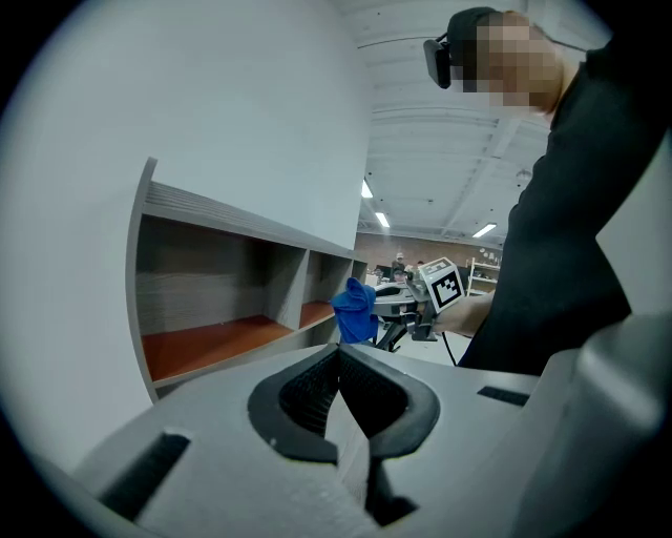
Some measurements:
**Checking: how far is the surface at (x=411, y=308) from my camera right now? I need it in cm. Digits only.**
26.9

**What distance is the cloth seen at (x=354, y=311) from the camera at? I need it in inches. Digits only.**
11.1

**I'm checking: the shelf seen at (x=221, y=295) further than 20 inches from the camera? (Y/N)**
N

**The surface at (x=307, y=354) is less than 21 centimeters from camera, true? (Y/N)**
Y

